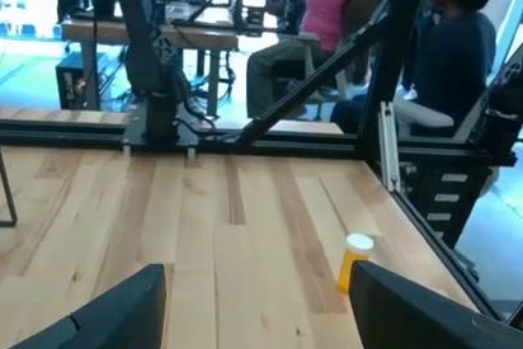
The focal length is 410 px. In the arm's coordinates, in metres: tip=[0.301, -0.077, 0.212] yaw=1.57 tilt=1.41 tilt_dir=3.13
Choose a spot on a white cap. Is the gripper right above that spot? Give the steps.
White cap: at (358, 243)
Spot straight below the gripper: below the image
Gap right in the image ≈ 0.141 m
Gap up in the image ≈ 0.260 m
Image right, in the arm's axes = (cos(yaw), sin(yaw)) = (cos(1.57), sin(1.57)) = (0.001, 1.000)
Image up, in the arm's axes = (-sin(yaw), cos(yaw)) = (-1.000, 0.001)
Move = gap right × image right + gap up × image up = 0.141 × (0.001, 1.000) + 0.260 × (-1.000, 0.001) = (-0.260, 0.141) m
Goal = tip + move = (0.301, -0.077) + (-0.260, 0.141) = (0.041, 0.064) m
Distance to move = √((-0.260)² + 0.141²) = 0.296 m
Lined up (within 0.02 m)? 0.296 ≥ 0.02, so no
